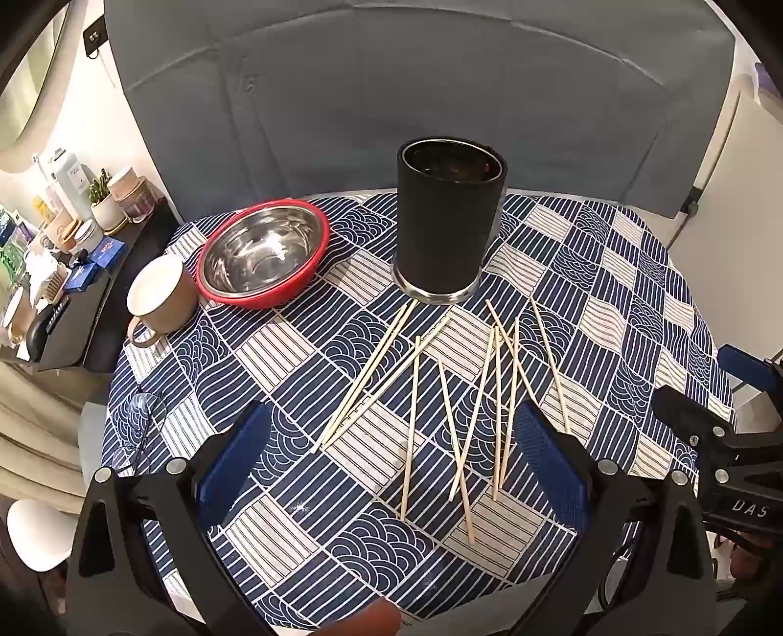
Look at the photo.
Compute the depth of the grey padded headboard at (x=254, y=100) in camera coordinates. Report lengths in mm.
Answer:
319 mm
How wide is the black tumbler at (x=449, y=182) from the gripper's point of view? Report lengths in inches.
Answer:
3.8 in
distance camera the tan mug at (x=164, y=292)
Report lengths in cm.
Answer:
29.5 cm
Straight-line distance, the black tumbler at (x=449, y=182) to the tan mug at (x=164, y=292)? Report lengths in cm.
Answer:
34.4 cm
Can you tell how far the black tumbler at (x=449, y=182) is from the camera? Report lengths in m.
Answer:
0.232 m
